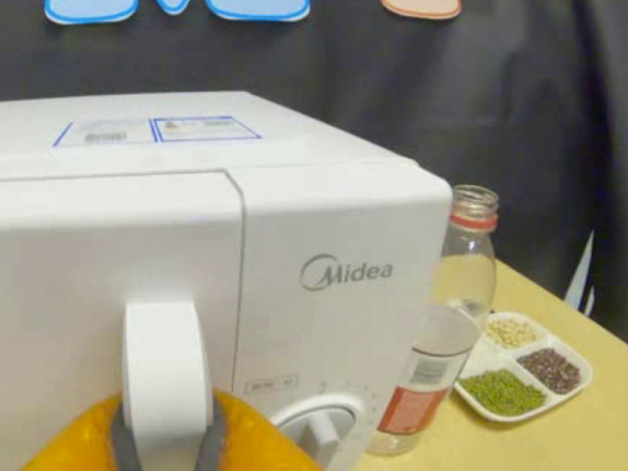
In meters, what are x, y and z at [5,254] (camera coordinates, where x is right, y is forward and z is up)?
(-0.084, 0.108, -0.008)

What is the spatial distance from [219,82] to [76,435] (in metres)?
0.571

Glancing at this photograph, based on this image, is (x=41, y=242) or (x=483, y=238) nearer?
(x=41, y=242)

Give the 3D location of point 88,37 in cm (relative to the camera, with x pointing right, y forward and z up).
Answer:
(-27.4, 49.0, 28.9)

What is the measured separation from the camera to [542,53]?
2.439 feet

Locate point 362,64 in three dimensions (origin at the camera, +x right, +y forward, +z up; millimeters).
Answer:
(84, 650, 279)

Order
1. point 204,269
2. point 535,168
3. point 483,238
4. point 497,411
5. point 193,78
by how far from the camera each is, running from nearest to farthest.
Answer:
1. point 204,269
2. point 483,238
3. point 497,411
4. point 193,78
5. point 535,168

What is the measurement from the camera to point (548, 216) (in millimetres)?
863

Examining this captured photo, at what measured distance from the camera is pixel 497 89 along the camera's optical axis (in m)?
0.731

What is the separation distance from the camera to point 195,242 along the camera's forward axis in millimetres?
129

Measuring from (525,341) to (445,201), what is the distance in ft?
1.386

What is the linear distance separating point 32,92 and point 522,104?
0.792 meters

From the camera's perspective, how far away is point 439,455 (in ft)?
1.163

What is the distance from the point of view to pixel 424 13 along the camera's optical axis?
657 mm

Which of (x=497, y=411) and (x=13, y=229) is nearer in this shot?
(x=13, y=229)

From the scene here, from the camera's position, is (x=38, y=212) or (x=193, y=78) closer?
(x=38, y=212)

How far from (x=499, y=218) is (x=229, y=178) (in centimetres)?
76.8

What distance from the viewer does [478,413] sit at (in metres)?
0.399

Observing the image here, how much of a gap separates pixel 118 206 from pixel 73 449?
77 mm

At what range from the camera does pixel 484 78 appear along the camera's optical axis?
71.6 cm

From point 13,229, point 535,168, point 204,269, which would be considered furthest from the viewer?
point 535,168

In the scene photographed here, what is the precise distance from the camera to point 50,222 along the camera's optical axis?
11.0cm

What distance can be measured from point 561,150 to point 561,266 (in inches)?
10.91
